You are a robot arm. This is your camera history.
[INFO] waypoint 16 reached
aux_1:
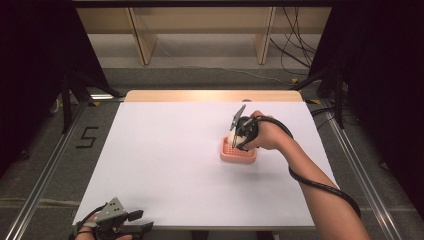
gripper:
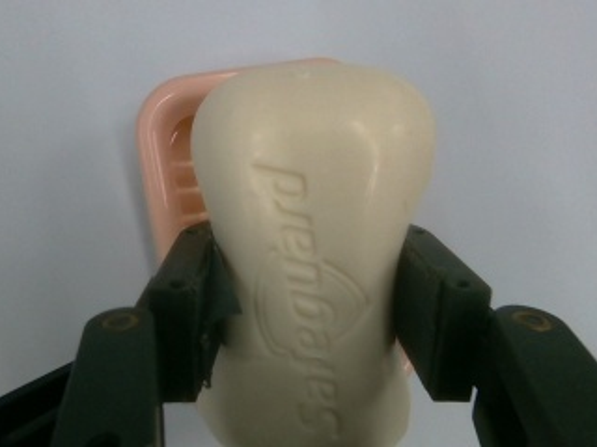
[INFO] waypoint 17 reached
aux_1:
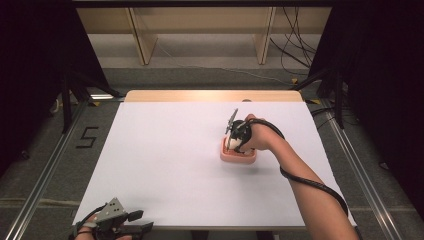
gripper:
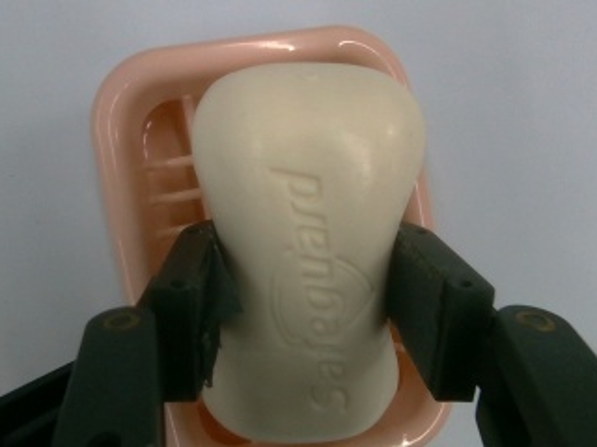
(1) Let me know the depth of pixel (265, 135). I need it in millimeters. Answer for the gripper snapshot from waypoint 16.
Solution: 72
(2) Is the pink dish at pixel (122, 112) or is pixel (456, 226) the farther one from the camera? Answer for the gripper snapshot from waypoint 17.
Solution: pixel (456, 226)
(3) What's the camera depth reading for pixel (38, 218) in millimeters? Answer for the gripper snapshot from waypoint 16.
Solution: 147
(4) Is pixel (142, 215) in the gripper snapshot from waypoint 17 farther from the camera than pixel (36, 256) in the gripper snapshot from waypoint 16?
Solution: no
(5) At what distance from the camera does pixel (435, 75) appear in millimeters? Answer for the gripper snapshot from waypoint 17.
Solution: 150
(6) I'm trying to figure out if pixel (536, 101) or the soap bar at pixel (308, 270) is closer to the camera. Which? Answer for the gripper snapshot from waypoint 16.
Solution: soap bar at pixel (308, 270)
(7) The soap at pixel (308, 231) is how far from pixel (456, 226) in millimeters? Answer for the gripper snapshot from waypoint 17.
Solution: 97
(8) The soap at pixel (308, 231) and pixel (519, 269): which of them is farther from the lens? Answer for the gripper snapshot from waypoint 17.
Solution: pixel (519, 269)
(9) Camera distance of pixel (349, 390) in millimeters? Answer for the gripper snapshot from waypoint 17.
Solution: 86
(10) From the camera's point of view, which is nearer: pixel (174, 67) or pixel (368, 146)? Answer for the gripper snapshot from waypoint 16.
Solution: pixel (368, 146)
